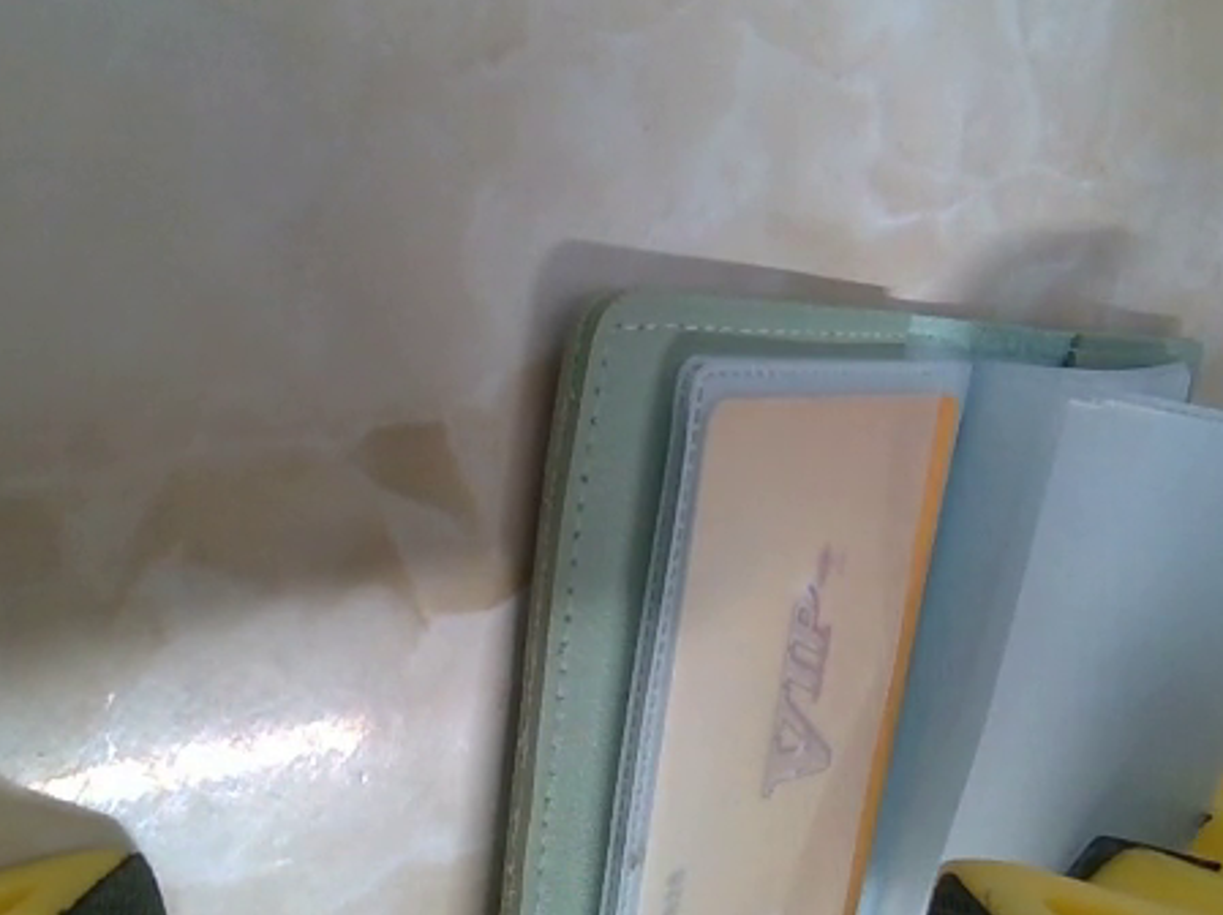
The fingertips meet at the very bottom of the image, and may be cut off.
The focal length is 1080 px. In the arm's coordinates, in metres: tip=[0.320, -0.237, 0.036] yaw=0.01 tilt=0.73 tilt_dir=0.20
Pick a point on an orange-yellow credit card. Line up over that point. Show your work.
Orange-yellow credit card: at (807, 467)
Going straight down, the gripper lands at: (391, 795)
Error right in the image ≈ 0.052 m
Error up in the image ≈ 0.027 m
Image right, in the arm's axes = (cos(yaw), sin(yaw)) = (cos(0.01), sin(0.01)) = (1.000, 0.010)
Image up, in the arm's axes = (-sin(yaw), cos(yaw)) = (-0.010, 1.000)
Move = error right · image right + error up · image up = 0.052 · (1.000, 0.010) + 0.027 · (-0.010, 1.000) = (0.052, 0.028) m
New position = tip + move = (0.320, -0.237) + (0.052, 0.028) = (0.372, -0.209) m
Length of the move = √(0.052² + 0.028²) = 0.059 m
Lined up before the move (within 0.02 m)? 0.059 ≥ 0.02, so no
